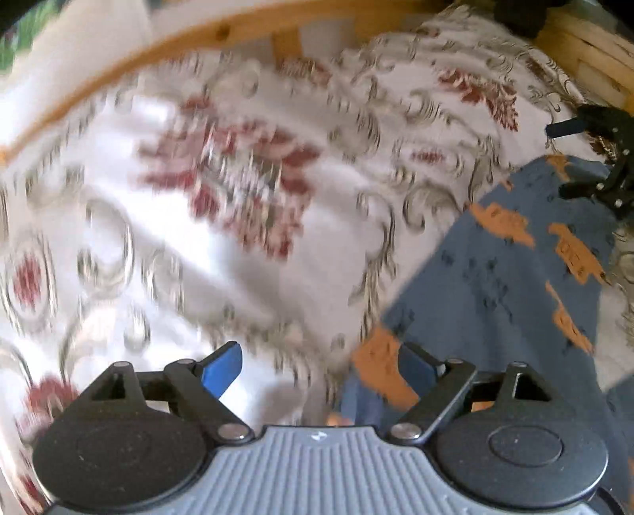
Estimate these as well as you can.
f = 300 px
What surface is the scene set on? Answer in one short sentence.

It is a bed with a shiny, pale floral cover.

Which is more close to camera, the rail at (158,51) or the floral bedspread at (238,190)? Answer in JSON.

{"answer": "floral bedspread"}

Does the camera see the spot at (308,58) from a shorter distance than the spot at (344,207)? Answer in JSON.

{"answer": false}

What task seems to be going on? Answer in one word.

Folding

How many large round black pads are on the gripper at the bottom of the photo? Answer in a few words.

Two round pads

